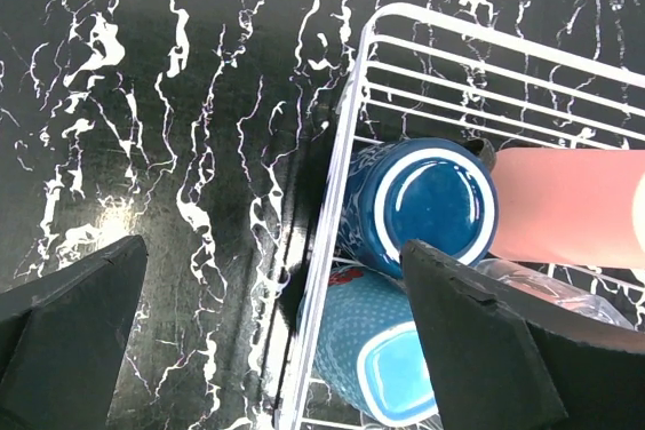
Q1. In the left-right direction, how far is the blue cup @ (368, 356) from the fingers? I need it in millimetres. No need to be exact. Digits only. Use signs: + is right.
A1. +46

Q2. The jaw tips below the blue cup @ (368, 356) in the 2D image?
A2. no

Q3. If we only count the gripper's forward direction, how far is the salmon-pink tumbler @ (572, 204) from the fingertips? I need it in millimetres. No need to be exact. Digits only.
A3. 76

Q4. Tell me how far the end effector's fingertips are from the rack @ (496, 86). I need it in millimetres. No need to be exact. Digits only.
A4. 310

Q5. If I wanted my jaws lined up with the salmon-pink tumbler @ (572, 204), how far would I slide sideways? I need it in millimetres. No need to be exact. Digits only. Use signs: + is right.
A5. +168

